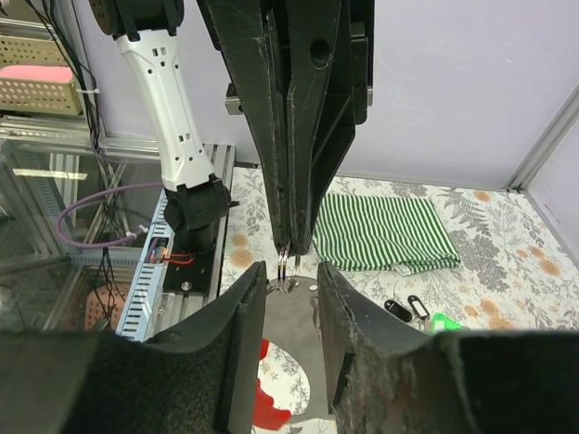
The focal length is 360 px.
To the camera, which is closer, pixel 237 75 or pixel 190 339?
pixel 190 339

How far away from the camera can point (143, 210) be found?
2.274 ft

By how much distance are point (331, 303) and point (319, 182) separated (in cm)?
8.5

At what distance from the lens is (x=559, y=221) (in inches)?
31.74

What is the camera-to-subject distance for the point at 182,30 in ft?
2.187

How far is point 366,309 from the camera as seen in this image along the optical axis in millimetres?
94

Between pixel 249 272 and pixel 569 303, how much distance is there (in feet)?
2.461

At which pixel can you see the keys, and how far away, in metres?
(404, 309), 0.582 metres

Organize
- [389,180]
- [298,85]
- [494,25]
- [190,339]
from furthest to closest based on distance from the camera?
[389,180]
[494,25]
[298,85]
[190,339]

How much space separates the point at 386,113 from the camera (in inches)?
31.15

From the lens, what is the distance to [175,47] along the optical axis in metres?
0.444

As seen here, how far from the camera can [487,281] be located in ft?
2.153

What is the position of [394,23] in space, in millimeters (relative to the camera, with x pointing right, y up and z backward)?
(194, 356, -666)

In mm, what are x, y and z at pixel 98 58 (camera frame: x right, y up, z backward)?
(-361, 299, -691)

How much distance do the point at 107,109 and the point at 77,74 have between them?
87 millimetres

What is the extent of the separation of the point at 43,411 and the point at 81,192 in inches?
31.31

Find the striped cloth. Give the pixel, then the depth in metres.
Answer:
[384,233], 0.694 metres

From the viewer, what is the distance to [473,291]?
63.5 cm

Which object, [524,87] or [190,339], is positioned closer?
[190,339]
